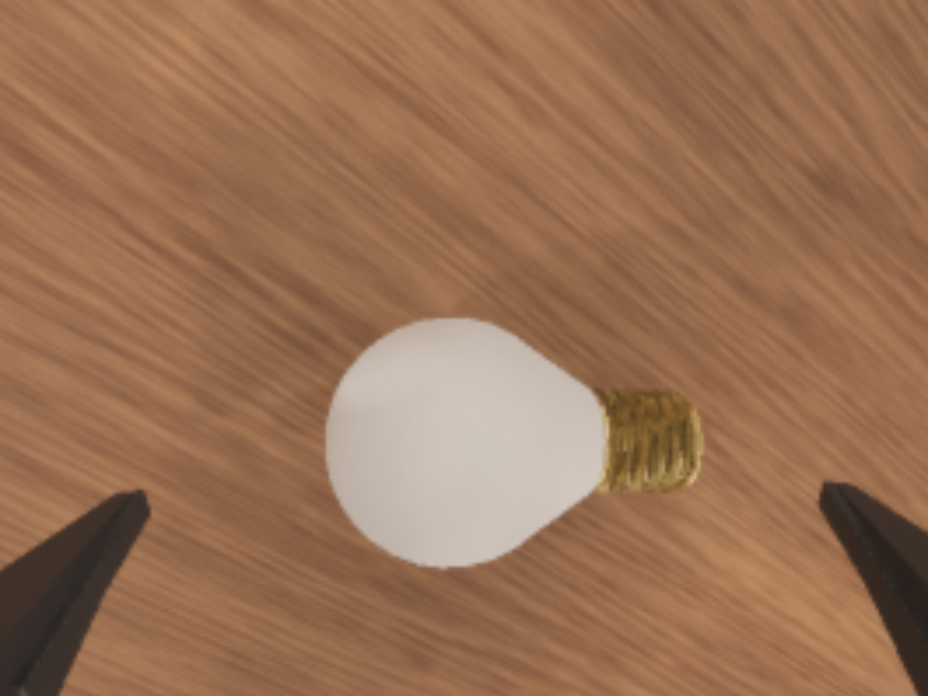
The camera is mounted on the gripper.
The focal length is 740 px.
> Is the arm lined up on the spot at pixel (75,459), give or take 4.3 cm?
no
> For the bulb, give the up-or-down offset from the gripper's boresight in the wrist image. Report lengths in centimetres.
1.5 cm up
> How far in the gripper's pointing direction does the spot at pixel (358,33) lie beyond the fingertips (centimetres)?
3.6 cm
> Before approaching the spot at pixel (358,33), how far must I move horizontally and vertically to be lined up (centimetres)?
1.9 cm left, then 6.0 cm up
